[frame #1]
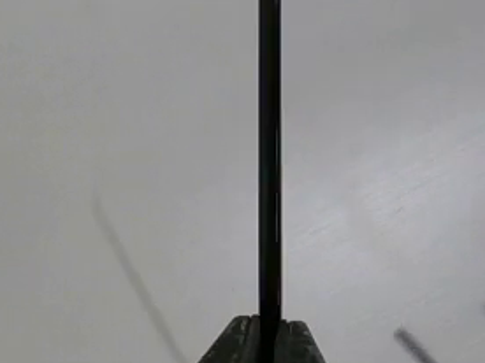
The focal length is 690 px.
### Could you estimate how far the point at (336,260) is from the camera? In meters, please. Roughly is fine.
0.40

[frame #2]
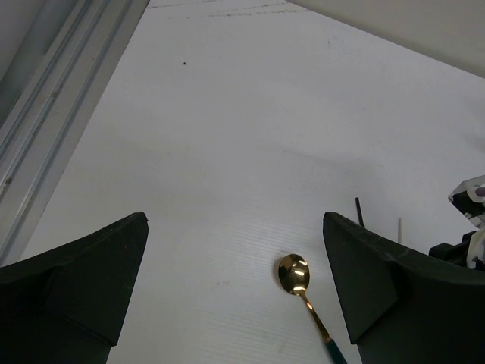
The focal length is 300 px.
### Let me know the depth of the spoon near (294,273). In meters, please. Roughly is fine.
0.33

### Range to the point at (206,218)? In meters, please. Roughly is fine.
0.35

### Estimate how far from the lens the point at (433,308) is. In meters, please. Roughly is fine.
0.06

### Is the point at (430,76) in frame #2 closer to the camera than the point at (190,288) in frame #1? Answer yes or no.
no

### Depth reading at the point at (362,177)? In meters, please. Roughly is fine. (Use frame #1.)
0.41

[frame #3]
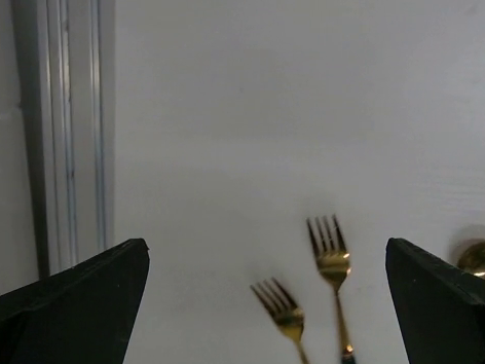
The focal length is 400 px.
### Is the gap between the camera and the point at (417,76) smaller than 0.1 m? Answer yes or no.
no

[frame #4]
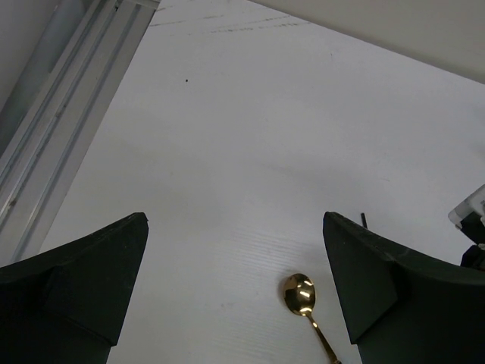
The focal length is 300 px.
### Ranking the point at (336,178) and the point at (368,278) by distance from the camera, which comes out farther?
point at (336,178)

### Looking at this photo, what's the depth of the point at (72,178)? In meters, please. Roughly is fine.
0.34

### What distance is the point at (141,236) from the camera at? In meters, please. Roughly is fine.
0.14

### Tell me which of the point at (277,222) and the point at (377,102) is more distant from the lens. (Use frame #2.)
point at (377,102)

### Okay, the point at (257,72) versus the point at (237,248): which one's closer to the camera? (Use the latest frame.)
point at (237,248)

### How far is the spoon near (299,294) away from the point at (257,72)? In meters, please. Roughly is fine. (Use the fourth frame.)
0.32

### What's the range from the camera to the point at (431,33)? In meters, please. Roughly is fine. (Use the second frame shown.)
0.53

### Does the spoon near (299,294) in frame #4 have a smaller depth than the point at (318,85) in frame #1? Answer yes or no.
yes

